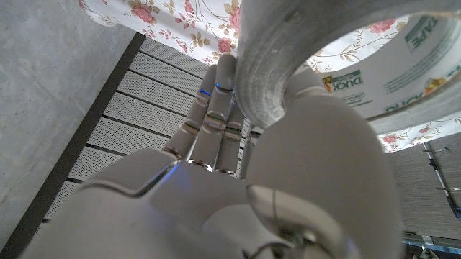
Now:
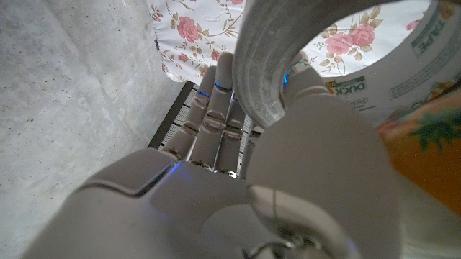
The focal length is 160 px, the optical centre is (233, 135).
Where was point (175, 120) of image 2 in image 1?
[118, 87]
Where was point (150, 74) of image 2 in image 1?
[68, 18]
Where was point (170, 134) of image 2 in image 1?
[114, 104]
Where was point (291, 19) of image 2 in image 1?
moved
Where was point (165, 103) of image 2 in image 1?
[101, 64]
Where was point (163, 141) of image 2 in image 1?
[104, 112]
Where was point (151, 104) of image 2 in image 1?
[79, 62]
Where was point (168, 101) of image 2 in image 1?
[105, 62]
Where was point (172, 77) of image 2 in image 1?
[97, 19]
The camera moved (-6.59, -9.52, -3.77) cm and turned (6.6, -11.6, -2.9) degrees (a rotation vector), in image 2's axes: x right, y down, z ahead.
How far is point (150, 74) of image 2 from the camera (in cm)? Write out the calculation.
In image 1: (68, 18)
Lens distortion: small, but non-square pixels can throw off triangulation
Depth ≈ 93.8 cm
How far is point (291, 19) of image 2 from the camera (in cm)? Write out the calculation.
In image 1: it moved, so can't triangulate
Depth ≈ 6.0 cm
